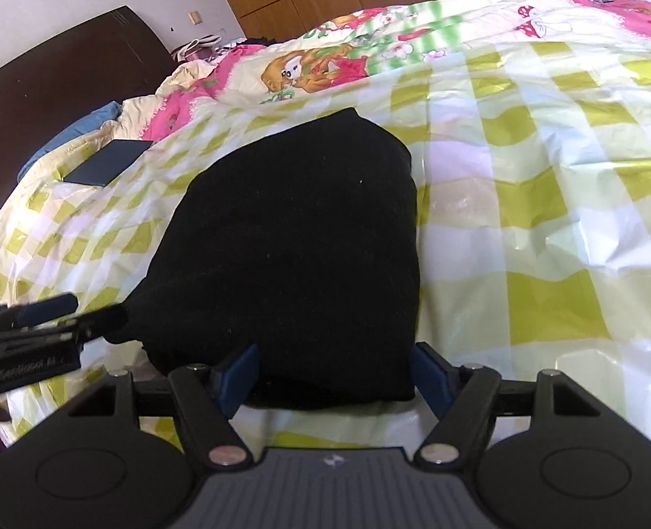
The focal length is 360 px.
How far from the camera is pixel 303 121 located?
48.2 cm

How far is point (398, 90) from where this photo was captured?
1.466 feet

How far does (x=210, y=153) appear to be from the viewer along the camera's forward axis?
53.3cm

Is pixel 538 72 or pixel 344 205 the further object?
pixel 538 72

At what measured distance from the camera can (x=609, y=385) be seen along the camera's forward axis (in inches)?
4.59

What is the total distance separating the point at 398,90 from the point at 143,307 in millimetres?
419

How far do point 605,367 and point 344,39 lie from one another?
1.017 metres

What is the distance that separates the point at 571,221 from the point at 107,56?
156.7 centimetres

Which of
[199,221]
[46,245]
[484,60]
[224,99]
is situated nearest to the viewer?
[199,221]

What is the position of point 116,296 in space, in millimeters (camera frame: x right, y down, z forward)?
(-234, 37, 354)

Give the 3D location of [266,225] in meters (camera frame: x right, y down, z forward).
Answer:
(-0.038, -0.025, 0.229)

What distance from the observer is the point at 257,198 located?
0.252 metres

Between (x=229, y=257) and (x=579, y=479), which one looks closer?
(x=579, y=479)

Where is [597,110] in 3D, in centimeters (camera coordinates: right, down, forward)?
(26.4, -15.0, 25.1)

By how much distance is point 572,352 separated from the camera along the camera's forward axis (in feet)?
0.453

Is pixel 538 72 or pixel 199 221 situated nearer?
pixel 199 221

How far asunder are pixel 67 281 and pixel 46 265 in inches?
4.59

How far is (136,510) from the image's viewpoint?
39 millimetres

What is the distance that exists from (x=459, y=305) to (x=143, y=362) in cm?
24.1

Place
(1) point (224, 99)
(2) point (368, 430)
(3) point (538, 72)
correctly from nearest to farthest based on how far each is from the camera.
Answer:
(2) point (368, 430), (3) point (538, 72), (1) point (224, 99)

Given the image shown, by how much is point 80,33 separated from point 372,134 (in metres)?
1.464

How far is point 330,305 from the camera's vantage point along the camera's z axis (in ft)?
0.584

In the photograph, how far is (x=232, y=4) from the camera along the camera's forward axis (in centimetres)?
189.2
